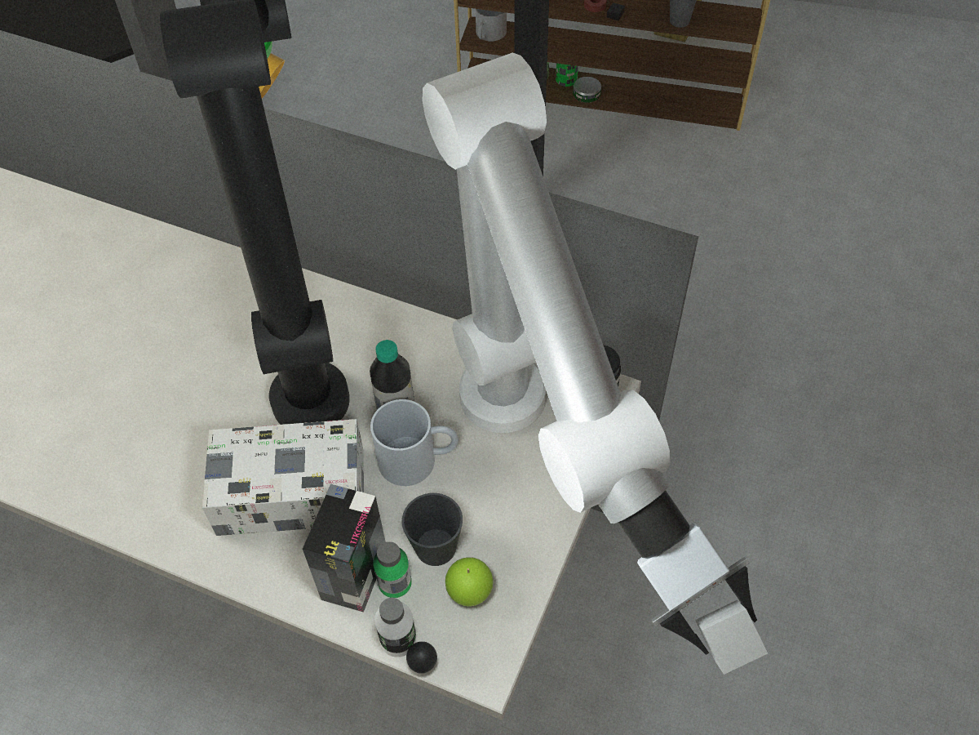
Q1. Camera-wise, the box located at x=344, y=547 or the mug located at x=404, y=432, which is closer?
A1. box

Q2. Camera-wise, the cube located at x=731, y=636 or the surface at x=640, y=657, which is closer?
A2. cube located at x=731, y=636

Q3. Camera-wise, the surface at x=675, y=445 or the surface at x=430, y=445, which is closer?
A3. surface at x=430, y=445

